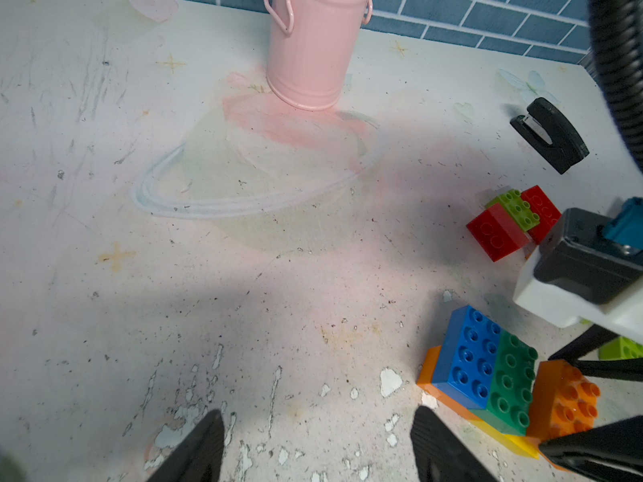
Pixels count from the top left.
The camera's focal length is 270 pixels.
- If a laser pointer's dot moved from the orange brick seen at (562, 410) to the pink cup on a screen displaying this picture, would it travel right or left? Format: JSON
- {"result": "left"}
- If a divider were set up midway between the orange brick seen at (562, 410) and the blue brick seen at (462, 374), which compartment would the blue brick seen at (462, 374) end up in, from the camera's view: right or left? Format: JSON
- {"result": "left"}
- In standard image coordinates, where y grows downward, which of the pink cup or the orange brick seen at (562, 410) has the smaller y value? Format: JSON
- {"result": "the pink cup"}
- Taking x to grow rightward, would the offset dx = x_object - x_centre for the blue brick seen at (462, 374) be positive or negative? Format: JSON
- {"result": "positive"}
- A lid slides in horizontally and hides the green brick seen at (505, 414) only after hiding the pink cup. From which side of the image does it enter: right or left? Format: JSON
- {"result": "left"}
